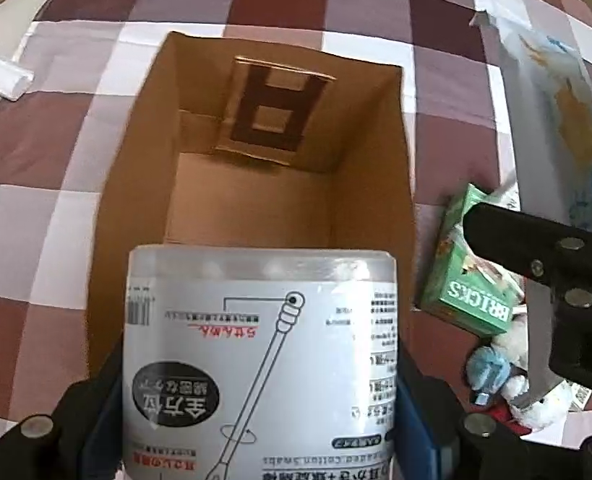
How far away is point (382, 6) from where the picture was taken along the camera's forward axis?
0.49m

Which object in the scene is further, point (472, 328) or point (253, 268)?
point (472, 328)

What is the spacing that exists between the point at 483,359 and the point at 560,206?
0.28 meters

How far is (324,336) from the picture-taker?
0.09 metres

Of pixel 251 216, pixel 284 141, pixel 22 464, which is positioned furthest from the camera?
pixel 251 216

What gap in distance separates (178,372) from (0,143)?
39.2cm

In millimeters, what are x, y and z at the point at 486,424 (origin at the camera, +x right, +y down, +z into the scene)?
(39, 37, 78)

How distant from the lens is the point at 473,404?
36.9cm

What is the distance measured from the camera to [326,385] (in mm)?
86

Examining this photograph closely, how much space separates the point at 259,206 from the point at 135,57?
0.20 metres

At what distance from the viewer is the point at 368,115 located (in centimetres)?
29.7

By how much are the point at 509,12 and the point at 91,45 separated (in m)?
0.57

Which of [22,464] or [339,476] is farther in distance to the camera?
[339,476]

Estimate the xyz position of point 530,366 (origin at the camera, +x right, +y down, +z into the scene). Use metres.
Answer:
(0.077, 0.041, 0.126)

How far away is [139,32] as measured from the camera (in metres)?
0.41

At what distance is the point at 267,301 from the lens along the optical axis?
0.09m

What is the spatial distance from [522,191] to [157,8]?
0.44 metres

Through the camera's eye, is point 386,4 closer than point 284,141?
No

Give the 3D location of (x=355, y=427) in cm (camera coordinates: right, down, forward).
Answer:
(1.3, 3.8, 8.5)

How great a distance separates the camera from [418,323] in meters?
0.38

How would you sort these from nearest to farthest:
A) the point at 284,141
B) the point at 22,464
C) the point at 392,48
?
the point at 22,464 < the point at 284,141 < the point at 392,48

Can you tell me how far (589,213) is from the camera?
133 mm
